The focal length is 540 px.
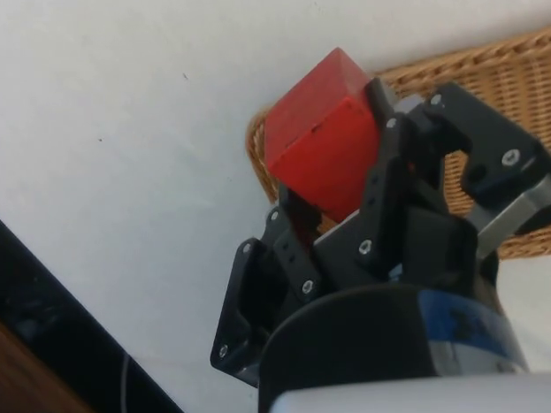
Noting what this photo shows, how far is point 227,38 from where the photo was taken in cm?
43.6

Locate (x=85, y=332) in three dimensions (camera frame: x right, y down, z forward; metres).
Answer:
(-0.279, 0.186, 0.792)

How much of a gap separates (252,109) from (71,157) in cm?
19.5

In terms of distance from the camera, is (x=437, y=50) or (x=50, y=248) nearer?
(x=437, y=50)

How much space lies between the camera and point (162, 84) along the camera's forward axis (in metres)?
0.470

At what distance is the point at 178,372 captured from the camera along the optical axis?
2.388ft

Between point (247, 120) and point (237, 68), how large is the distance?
4.8 centimetres

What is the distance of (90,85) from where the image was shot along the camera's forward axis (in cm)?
48.1

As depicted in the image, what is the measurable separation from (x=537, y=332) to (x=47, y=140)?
1.768 feet

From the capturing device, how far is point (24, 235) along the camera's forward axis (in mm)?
611

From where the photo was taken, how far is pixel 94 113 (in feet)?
1.636

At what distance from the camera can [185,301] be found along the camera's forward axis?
0.637m

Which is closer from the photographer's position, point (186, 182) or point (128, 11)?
point (128, 11)

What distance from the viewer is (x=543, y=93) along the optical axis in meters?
0.417

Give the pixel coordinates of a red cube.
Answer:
[321,152]

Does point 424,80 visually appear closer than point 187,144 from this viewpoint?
Yes

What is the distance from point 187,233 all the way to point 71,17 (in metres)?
0.235

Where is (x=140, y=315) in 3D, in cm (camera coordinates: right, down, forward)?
(-16.7, 13.5, 66.6)
